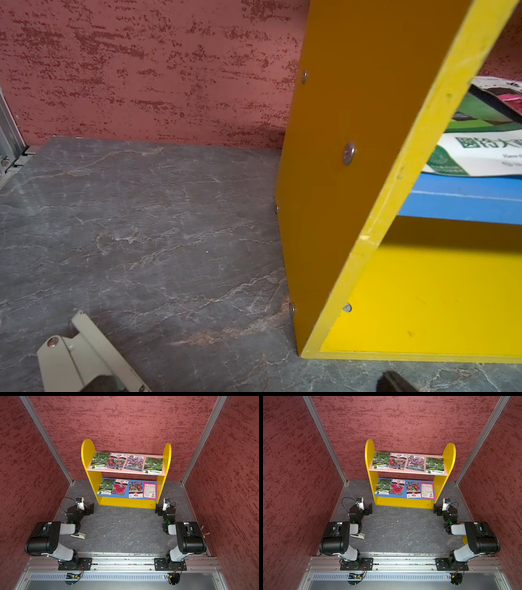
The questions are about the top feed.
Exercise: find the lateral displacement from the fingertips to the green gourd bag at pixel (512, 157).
I'd say 0.13 metres to the right.
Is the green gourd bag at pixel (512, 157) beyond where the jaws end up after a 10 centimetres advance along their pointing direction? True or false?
False.
